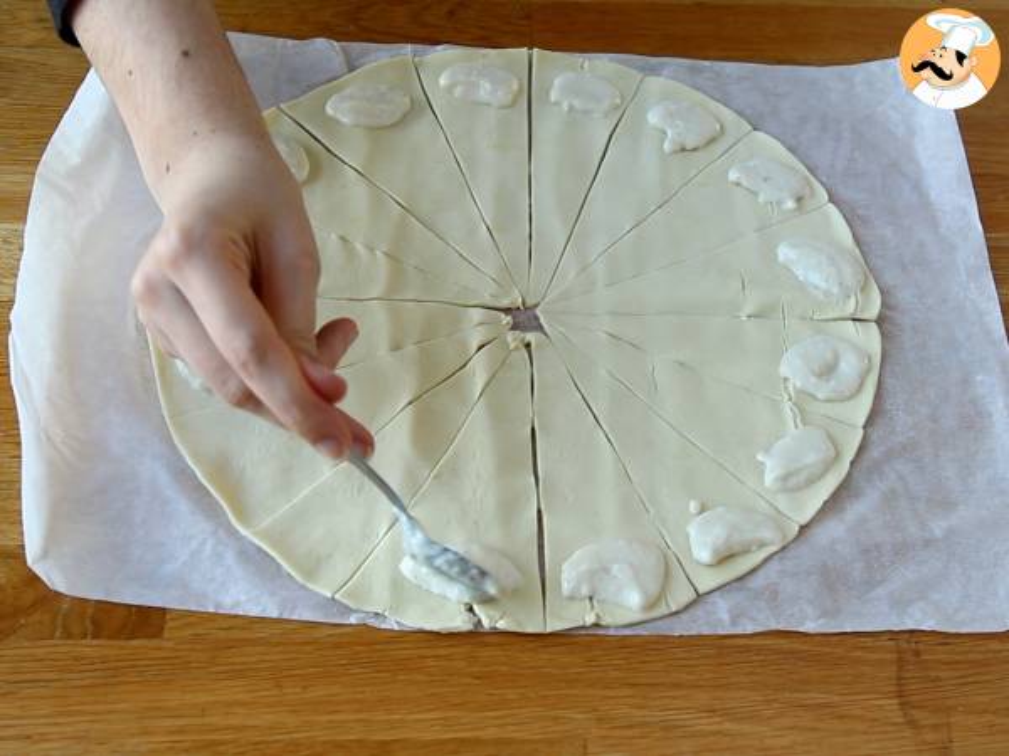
Input: how long the dough triangle at (735, 279) is? (in cm) Round it. Tell me briefly.
Output: Probably 15 cm.
Input: Is the breadth of the round puff pastry dough smaller than 70 cm? Yes or no?
Output: yes
Input: Quick one: depth of the metal spoon? (in cm) Round it. Tell me briefly.
Output: 67 cm, roughly.
Input: What distance separates the round puff pastry dough from the camera? (in cm) Round it. Tell me briefly.
Output: Approximately 74 cm.
